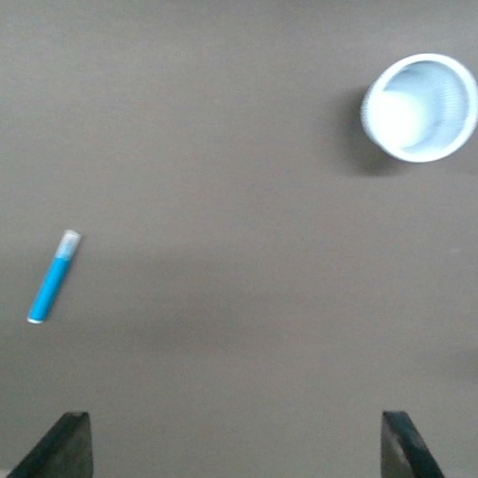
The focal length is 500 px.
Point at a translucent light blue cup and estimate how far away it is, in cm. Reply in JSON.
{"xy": [422, 106], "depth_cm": 50.8}
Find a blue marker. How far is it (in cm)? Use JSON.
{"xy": [60, 262], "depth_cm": 60.1}
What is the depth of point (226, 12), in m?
0.510
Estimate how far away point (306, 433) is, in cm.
64.0
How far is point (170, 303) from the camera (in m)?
0.607
